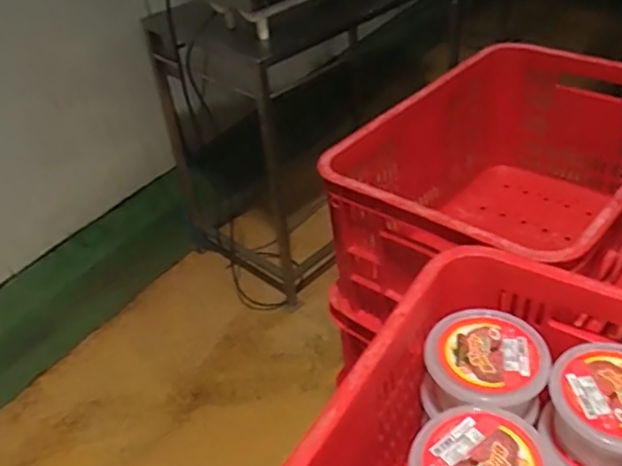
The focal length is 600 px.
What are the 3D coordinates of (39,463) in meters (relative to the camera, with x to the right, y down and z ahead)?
(-0.723, 0.617, 1.656)

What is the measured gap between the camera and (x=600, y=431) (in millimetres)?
509

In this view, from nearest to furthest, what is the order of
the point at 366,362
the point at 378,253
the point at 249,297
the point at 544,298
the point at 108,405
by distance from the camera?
the point at 366,362
the point at 544,298
the point at 378,253
the point at 108,405
the point at 249,297

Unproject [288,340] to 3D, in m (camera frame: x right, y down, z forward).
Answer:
(-0.069, 0.341, 1.906)

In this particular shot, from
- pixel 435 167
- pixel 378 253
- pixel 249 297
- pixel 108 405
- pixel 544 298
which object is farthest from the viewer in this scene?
pixel 249 297

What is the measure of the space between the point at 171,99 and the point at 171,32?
41.2 centimetres

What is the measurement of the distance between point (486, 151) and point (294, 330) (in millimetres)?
1003

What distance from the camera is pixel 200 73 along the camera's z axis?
172.2 cm

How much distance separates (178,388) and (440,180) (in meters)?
1.075

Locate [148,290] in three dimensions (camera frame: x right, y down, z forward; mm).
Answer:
(-547, 194, 2072)

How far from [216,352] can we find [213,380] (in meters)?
0.084

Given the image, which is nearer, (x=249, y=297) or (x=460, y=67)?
(x=460, y=67)

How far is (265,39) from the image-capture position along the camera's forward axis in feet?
4.929

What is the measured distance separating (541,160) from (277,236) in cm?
120.2

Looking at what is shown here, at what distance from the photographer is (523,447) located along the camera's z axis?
1.637ft

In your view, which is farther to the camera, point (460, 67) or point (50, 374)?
point (50, 374)

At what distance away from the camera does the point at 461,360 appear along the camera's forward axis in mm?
579

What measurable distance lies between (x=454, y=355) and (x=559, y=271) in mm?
133

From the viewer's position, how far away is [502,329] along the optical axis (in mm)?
605

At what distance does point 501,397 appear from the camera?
1.812 feet

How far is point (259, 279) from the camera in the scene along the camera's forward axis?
2.169m

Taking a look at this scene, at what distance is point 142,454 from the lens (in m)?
1.670

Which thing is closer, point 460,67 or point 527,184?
point 460,67
